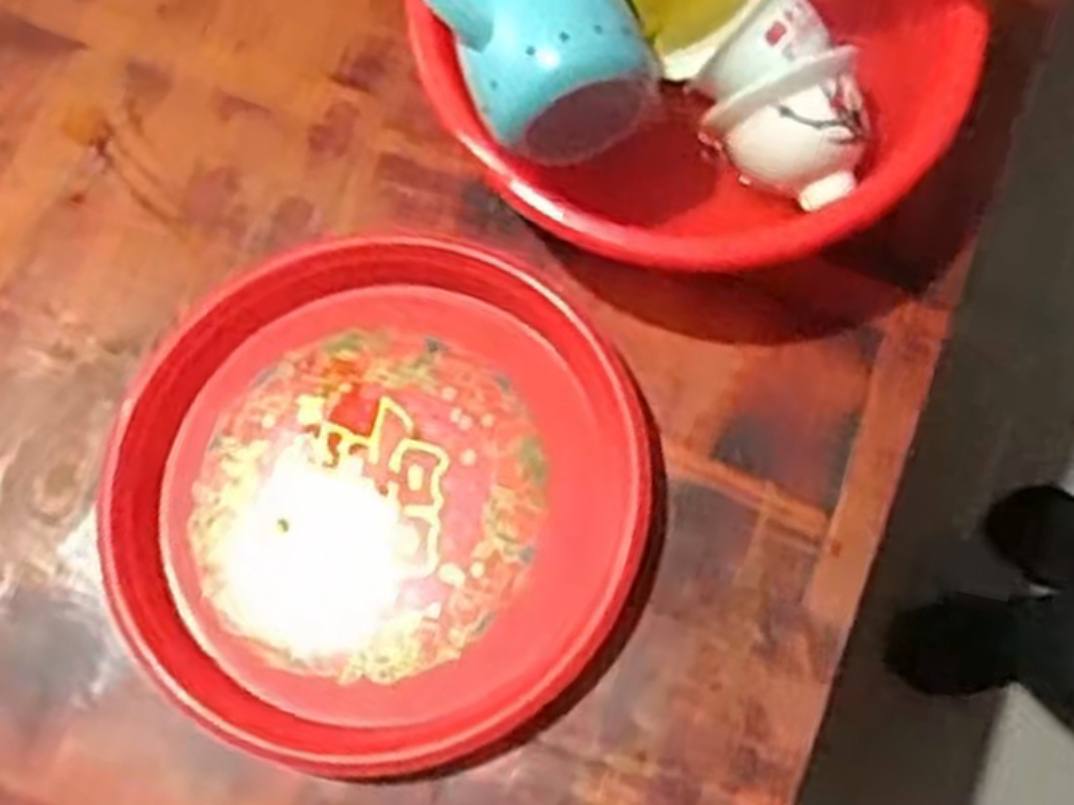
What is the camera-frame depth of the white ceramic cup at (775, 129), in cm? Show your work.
Edges: (702, 135), (854, 68)
Actual size across the view ~ 8.5 cm
Size in pixels = sqrt((854 - 702)**2 + (135 - 68)**2) = 166 px
Focal length ~ 1280 px
Depth = focal length * actual size / size in pixels = 1280 * 8.5 / 166 = 65.5 cm
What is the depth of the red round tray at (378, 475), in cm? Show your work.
Edges: (95, 507), (658, 507)
Actual size across the view ~ 27.3 cm
Size in pixels = 658 - 95 = 563 px
Depth = focal length * actual size / size in pixels = 1280 * 27.3 / 563 = 62.1 cm
